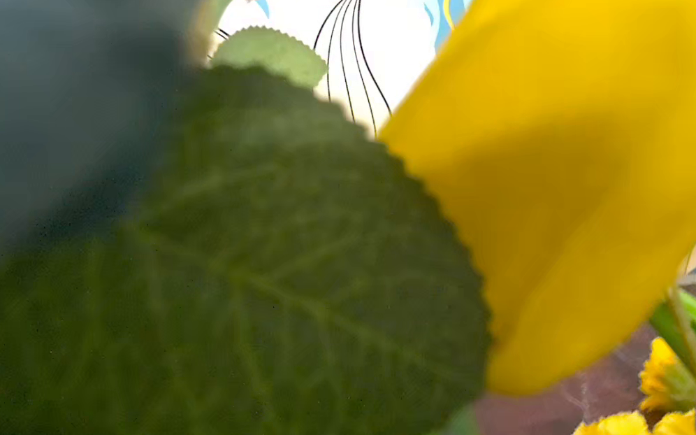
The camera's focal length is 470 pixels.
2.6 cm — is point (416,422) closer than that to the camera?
nope
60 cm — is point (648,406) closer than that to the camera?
yep
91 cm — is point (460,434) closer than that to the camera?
yep
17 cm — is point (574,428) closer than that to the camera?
nope
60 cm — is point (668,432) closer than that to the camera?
yep
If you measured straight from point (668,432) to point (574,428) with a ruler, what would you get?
73 mm
